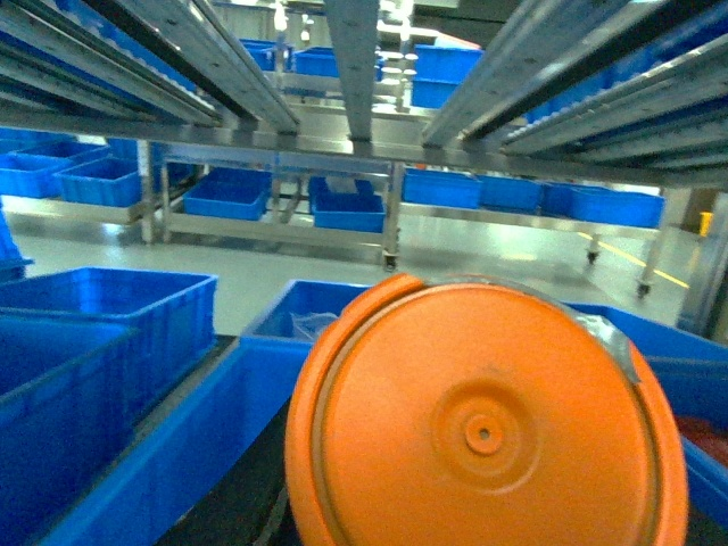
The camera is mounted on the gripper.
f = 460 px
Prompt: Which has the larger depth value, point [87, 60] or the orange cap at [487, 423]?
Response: point [87, 60]

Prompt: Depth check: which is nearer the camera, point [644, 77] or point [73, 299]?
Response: point [644, 77]

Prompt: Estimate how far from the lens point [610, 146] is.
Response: 74.2 cm

